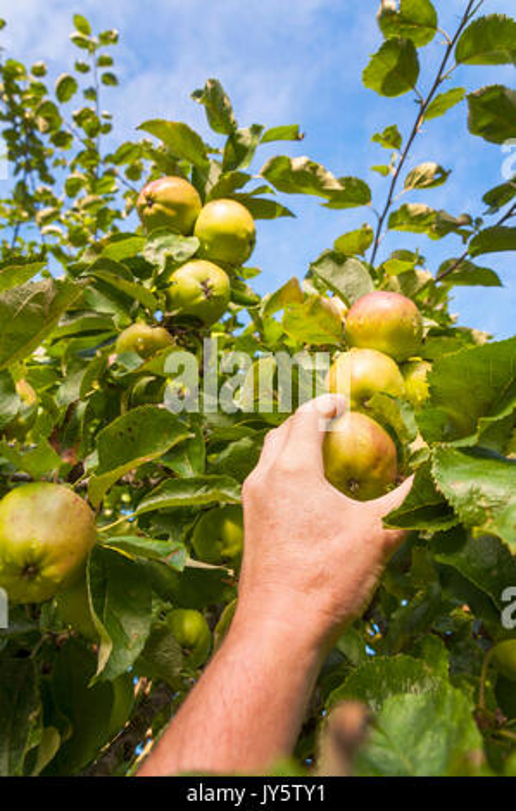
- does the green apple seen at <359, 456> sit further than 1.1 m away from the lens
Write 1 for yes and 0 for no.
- 0
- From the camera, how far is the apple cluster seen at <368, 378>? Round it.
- The apple cluster seen at <368, 378> sits about 76 cm away.
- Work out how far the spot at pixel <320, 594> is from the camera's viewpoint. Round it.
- It's roughly 56 cm from the lens.
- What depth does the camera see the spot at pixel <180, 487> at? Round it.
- Close to 68 cm.
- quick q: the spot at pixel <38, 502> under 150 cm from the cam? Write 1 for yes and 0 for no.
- 1
